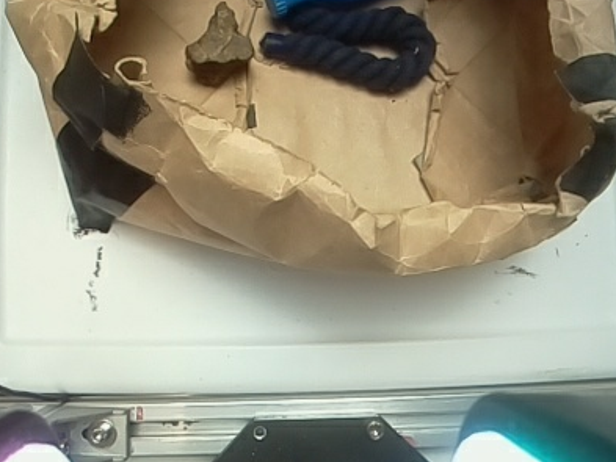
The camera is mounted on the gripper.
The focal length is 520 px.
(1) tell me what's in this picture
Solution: an open brown paper bag with black tape on its edges sits on a white surface, holding a rock-like lump, a looped navy rope and part of something bright blue.
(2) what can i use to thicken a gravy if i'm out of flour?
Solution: a cornstarch and cold water slurry
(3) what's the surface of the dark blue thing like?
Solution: it has a twisted, ridged pattern of strands wound around each other.
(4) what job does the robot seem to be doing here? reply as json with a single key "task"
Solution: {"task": "probably picking items out of a container or putting them in"}
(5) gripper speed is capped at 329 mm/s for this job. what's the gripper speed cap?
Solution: 329 mm/s
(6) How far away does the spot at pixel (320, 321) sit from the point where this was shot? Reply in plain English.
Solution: The range from the camera to the spot at pixel (320, 321) is 28 centimeters.
